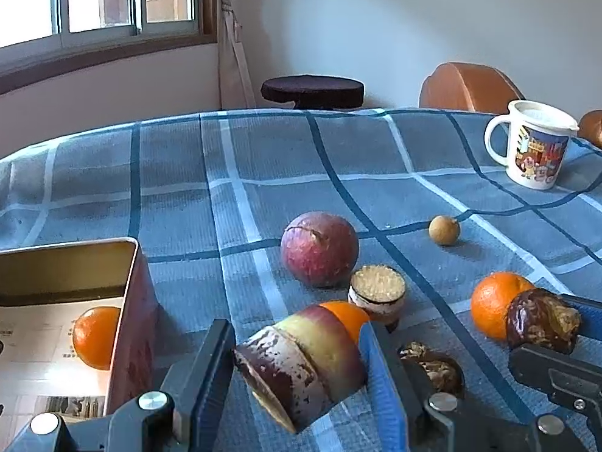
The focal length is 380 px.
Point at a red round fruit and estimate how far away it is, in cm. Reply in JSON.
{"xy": [319, 243], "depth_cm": 22.8}
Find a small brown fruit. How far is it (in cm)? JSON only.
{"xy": [444, 229], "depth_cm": 29.2}
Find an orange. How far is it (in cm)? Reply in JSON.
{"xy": [491, 298], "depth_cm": 20.0}
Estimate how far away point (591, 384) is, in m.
0.095
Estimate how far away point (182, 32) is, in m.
1.893
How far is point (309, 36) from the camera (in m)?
2.339
